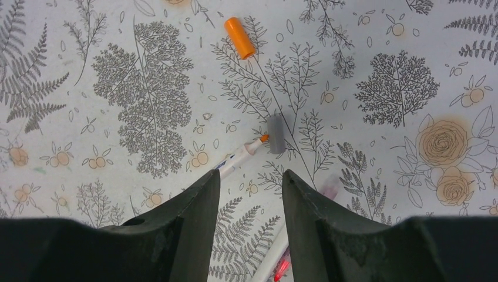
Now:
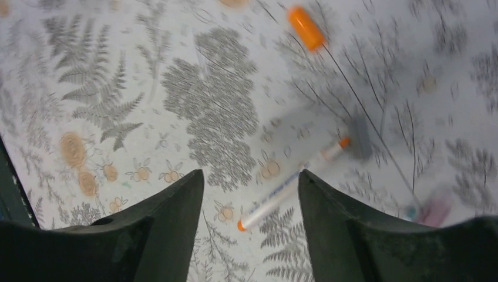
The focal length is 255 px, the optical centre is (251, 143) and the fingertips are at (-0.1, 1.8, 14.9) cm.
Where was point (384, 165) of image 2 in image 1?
[294, 159]
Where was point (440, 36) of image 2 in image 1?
[338, 62]
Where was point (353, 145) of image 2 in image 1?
[271, 141]
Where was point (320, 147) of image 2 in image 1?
[244, 141]
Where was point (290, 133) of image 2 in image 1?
[219, 127]
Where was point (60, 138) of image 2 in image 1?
out of view
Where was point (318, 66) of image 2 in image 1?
[248, 72]
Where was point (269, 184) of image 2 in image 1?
[197, 172]
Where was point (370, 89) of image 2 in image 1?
[287, 96]
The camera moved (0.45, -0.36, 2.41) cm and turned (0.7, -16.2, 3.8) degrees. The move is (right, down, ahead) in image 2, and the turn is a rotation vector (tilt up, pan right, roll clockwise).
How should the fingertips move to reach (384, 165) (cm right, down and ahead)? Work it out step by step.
Same point in image 1: (294, 159)
Lens distortion: small
With the camera's turn undone = (294, 159) rotated by (-0.7, 16.2, -3.8) degrees = (375, 158)
Parallax in x = 375 − 384 = -9 px, too small to triangulate
Depth ≈ 17.3 cm
Right of the camera = (x − centre x) × depth ÷ focal length = (384 − 251) × 17.3 ÷ 255 = 9.0 cm
Down from the camera = (y − centre y) × depth ÷ focal length = (165 − 143) × 17.3 ÷ 255 = 1.5 cm
From the fingertips = (right, down, depth) − fingertips = (9.0, 1.5, 17.3) − (-0.1, 1.8, 14.9) = (9.1, -0.3, 2.4) cm
Would closing now pinch that exact spot? no
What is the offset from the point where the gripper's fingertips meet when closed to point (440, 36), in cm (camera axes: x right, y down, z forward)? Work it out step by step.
Same point in image 1: (338, 62)
Lens distortion: small, but the parallax is too slight for a reliable depth
Depth ≈ 15.1 cm
Right of the camera ≈ 11.4 cm
Down from the camera ≈ -6.5 cm
From the fingertips = (right, down, depth) − fingertips = (11.4, -6.5, 15.1) − (-0.1, 1.8, 14.9) = (11.5, -8.3, 0.2) cm
Would closing now pinch that exact spot? no
